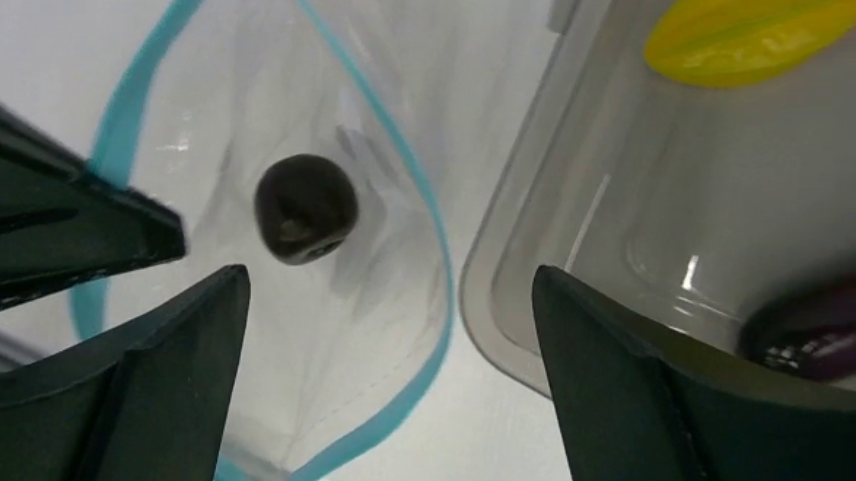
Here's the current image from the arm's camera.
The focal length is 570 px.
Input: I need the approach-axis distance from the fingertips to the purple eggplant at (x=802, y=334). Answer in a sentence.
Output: Moving straight along its axis, the tool tip reaches the level of the purple eggplant at (x=802, y=334) after 1.8 inches.
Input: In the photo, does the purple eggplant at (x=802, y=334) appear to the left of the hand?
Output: no
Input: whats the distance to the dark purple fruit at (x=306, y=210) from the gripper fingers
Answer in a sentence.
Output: Measured at the fingertips, my distance to the dark purple fruit at (x=306, y=210) is 7.6 inches.
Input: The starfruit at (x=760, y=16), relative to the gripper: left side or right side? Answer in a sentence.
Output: The side of the gripper that the starfruit at (x=760, y=16) is on is the right.
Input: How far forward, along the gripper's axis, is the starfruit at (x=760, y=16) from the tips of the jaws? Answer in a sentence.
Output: Counting only the direction the gripper points, the starfruit at (x=760, y=16) is ahead of the jaw tips by 6.6 inches.
